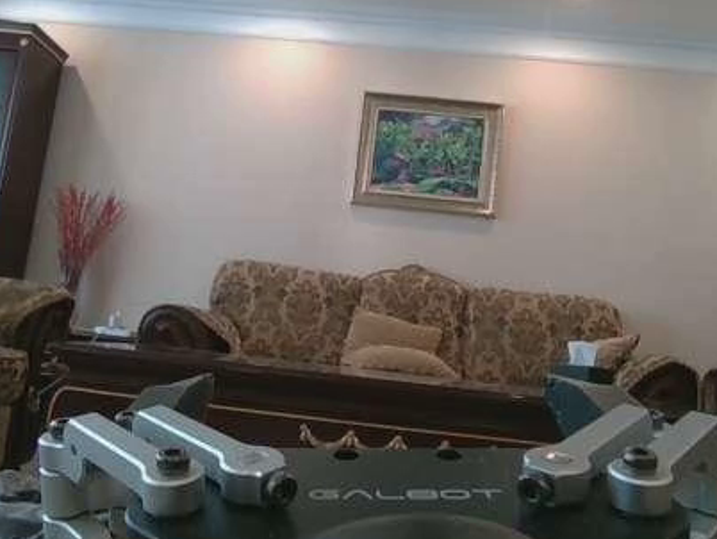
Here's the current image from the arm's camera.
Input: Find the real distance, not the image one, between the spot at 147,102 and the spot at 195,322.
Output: 1.75 m.
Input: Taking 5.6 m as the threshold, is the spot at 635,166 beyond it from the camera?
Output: No.
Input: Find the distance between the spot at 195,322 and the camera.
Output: 2.92 m.
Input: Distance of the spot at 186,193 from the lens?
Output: 3.97 m.
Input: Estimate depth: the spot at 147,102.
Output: 4.05 m.
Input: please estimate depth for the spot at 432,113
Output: 3.97 m.
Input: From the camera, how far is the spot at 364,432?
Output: 1.66 m.
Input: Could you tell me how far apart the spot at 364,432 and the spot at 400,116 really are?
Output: 2.64 m.
